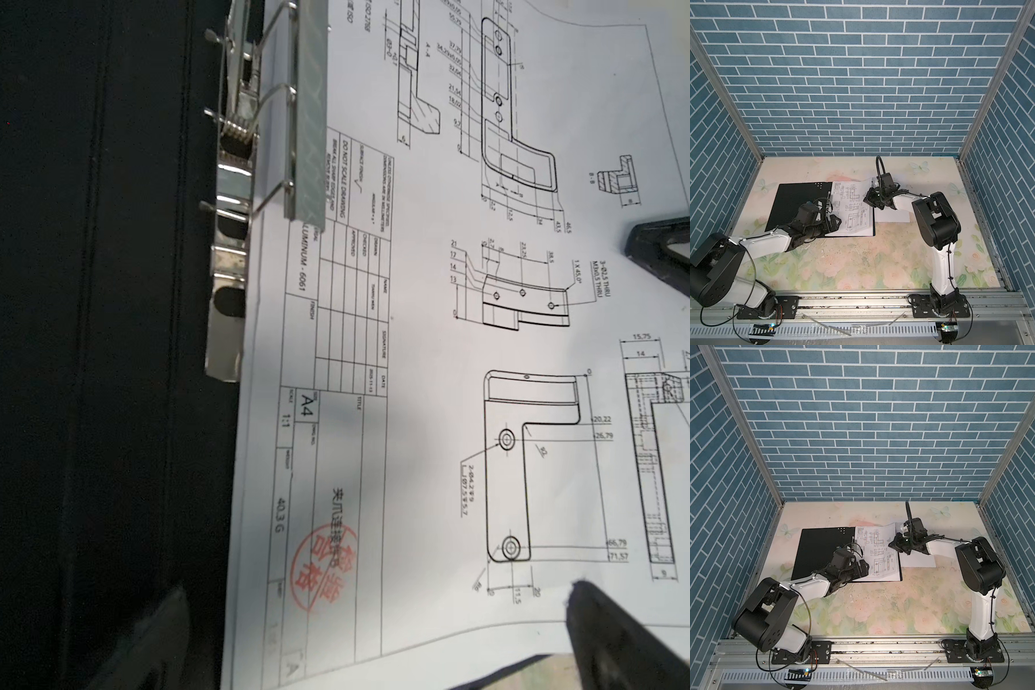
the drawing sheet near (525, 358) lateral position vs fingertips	6.8 centimeters right
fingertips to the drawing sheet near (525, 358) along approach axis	9.1 centimeters
